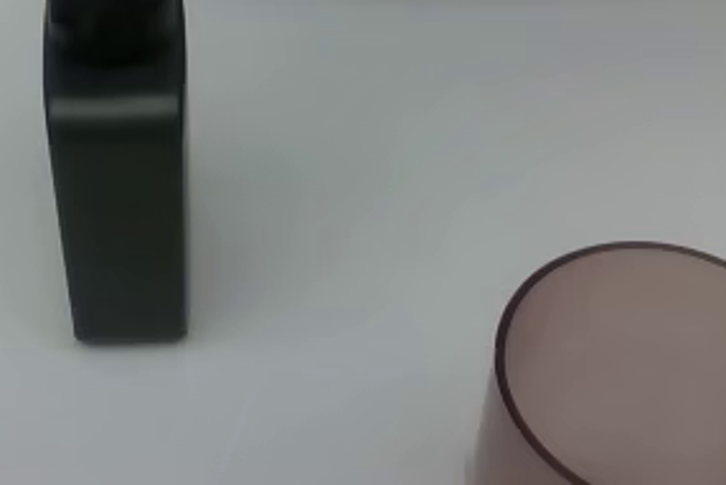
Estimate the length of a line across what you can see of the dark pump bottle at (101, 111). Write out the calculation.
Real size ~ 3.1 cm
Endpoints: (47, 113), (184, 109)
Size in the image = sqrt((184 - 47)**2 + (113 - 109)**2) = 137 px
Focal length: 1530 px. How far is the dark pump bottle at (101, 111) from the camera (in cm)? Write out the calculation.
Distance = focal length * real size / size in the image = 1530 * 3.1 / 137 = 34.6 cm
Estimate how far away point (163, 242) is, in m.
0.39
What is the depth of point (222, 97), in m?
0.50
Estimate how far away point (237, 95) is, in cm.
49.9
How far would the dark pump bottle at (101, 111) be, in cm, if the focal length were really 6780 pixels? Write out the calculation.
Distance = focal length * real size / size in the image = 6780 * 3.1 / 137 = 153.4 cm
